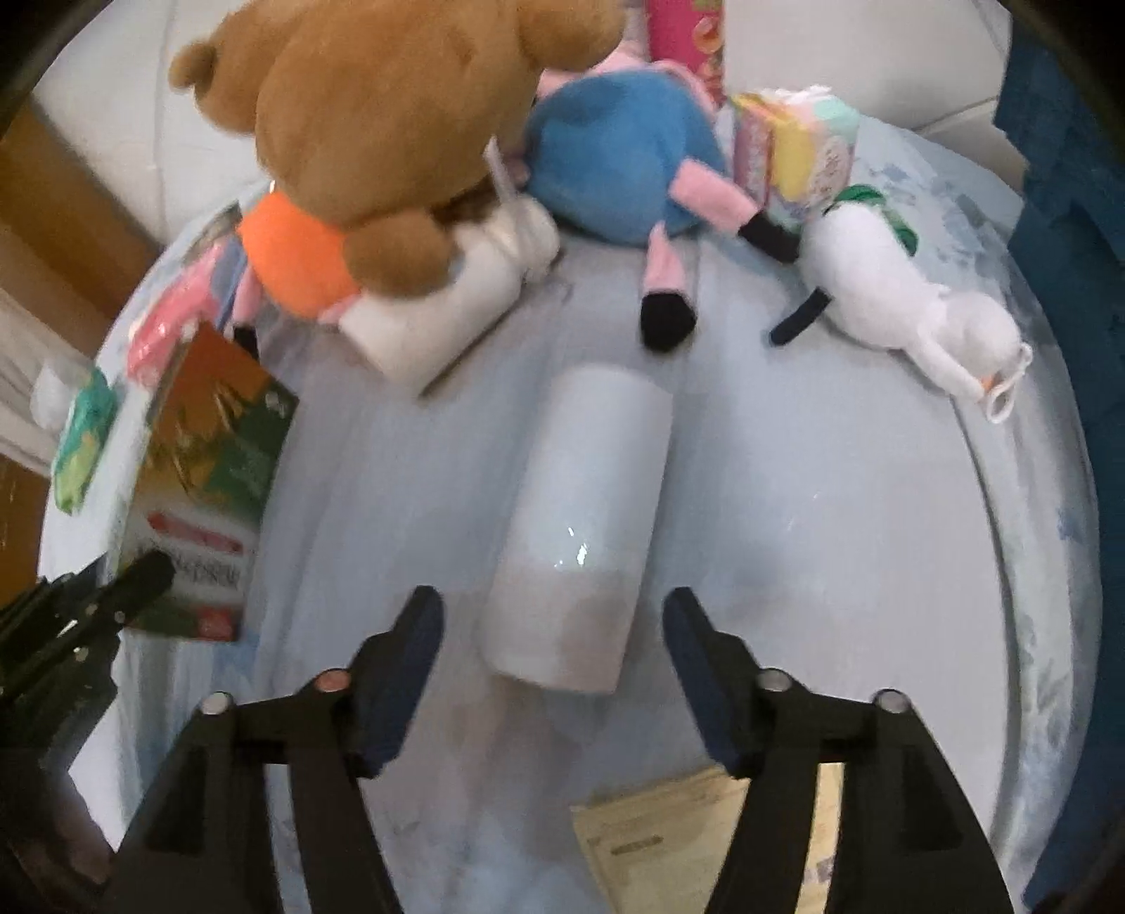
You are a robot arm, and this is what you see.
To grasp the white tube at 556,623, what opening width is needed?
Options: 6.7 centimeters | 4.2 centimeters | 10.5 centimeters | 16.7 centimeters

4.2 centimeters

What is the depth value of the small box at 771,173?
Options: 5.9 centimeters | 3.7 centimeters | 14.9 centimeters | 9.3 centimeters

14.9 centimeters

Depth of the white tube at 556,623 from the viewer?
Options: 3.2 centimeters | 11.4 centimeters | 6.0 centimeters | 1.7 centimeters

11.4 centimeters

